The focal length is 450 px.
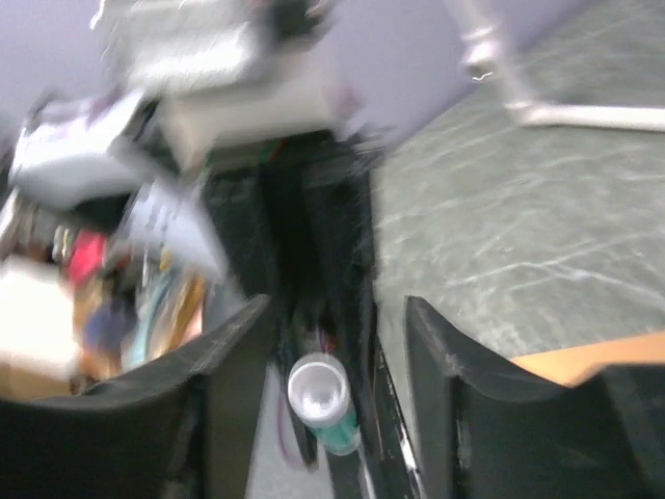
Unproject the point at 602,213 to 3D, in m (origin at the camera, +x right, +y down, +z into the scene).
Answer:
(0.312, -0.042, 0.501)

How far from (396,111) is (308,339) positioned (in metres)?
0.666

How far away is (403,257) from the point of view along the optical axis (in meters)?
0.670

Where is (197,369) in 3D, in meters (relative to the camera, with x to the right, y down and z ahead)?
(-0.025, 0.023, 0.086)

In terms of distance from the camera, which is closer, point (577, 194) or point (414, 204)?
point (577, 194)

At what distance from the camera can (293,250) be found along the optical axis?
183mm

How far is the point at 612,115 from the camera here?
1.703 feet

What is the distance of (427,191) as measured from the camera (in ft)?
2.288

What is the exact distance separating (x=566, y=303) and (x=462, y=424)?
48.3 cm

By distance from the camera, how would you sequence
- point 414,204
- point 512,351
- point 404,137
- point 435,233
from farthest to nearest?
point 404,137 > point 414,204 > point 435,233 > point 512,351

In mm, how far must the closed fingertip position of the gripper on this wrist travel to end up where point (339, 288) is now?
39

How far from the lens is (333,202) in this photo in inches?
7.26

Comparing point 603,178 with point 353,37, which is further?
point 353,37

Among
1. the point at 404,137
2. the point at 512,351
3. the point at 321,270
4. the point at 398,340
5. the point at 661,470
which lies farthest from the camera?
the point at 404,137

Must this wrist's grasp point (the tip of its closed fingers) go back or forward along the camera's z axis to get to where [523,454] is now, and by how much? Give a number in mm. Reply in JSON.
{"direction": "back", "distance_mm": 99}

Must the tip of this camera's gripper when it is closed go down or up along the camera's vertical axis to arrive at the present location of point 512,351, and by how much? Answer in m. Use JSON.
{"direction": "down", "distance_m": 0.098}

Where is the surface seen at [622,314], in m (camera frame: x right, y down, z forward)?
(0.296, 0.066, 0.441)

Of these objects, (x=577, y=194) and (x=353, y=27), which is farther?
(x=353, y=27)

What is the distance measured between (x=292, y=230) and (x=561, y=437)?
0.480ft

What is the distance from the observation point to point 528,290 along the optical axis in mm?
519

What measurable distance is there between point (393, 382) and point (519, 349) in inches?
6.64

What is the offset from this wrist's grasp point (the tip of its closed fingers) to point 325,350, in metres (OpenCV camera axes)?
(-0.006, 0.024, 0.041)

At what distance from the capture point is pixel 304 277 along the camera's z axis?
18.6 cm

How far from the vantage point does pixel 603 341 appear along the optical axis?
0.442 metres

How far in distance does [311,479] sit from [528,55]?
0.697m

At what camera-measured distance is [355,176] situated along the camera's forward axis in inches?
7.46

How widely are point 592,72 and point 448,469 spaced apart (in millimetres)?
679
